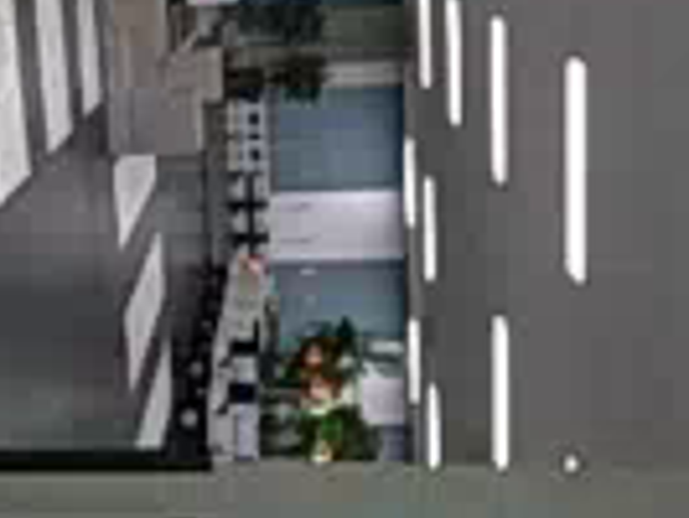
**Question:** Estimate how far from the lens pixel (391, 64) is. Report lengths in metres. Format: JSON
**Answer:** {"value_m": 14.242}

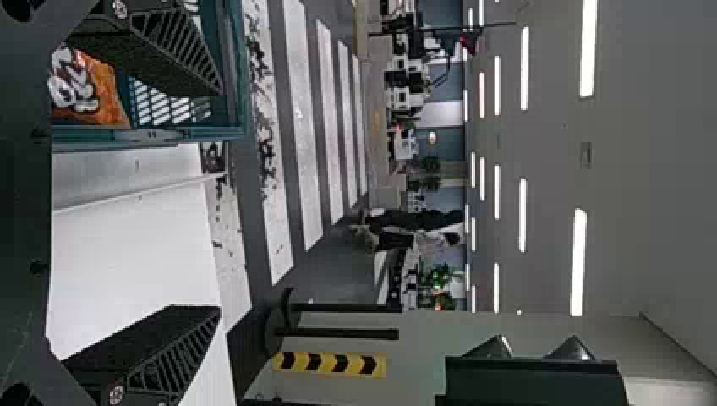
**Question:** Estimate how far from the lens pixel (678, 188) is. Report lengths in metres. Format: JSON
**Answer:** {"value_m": 2.339}

